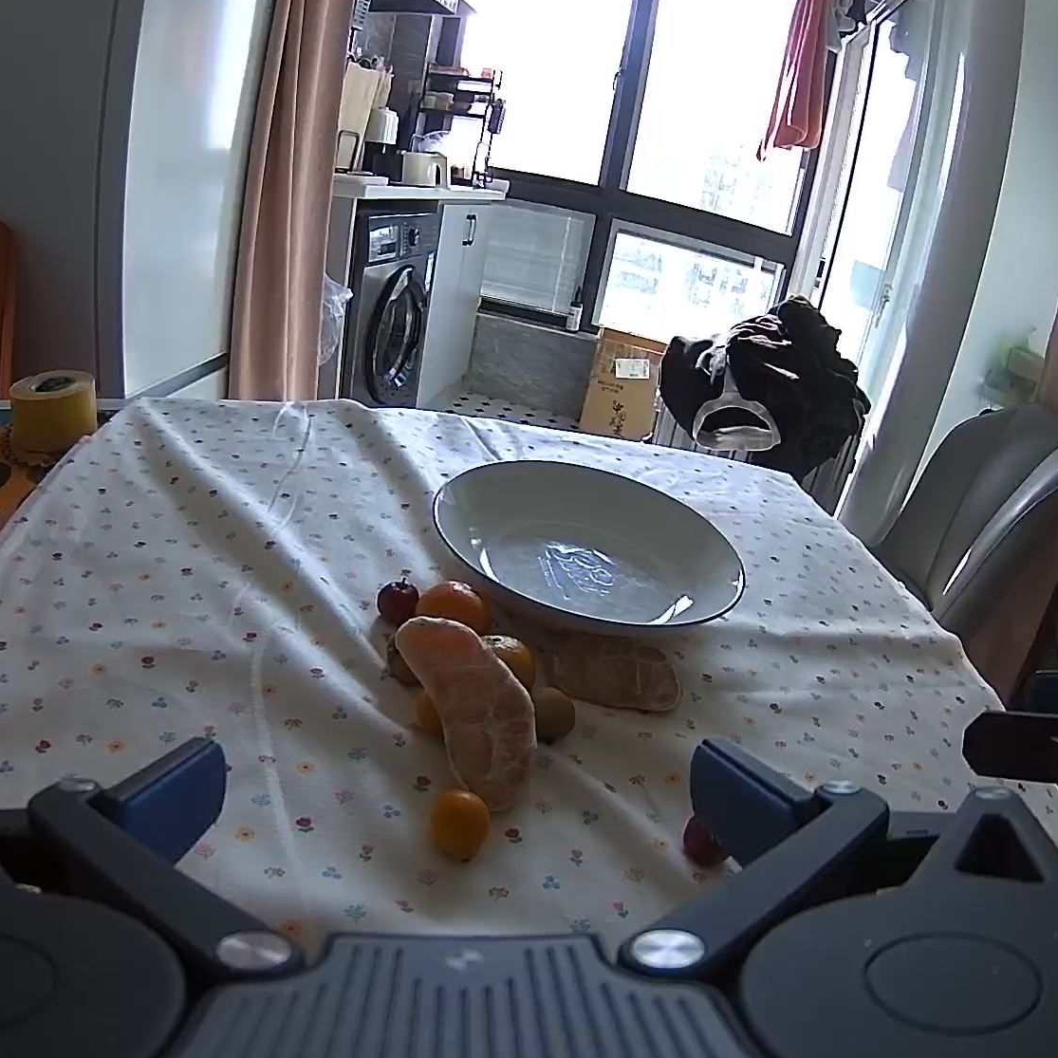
Input: If you widened the canvas to add room next to the yellow tape roll on the side away from the small brown round fruit @ 555,712, which edge would you extend, right or left?
Output: left
Input: After exchanging the positions of the yellow tape roll and the small brown round fruit @ 555,712, would the camera see the small brown round fruit @ 555,712 as the nearer of the two?
Output: no
Input: Should the operator aim the camera further left or right to frame the yellow tape roll in the middle?
Output: left
Input: Towing the small brown round fruit @ 555,712 and the yellow tape roll away from the lens together, is the small brown round fruit @ 555,712 the trailing one?
Output: yes
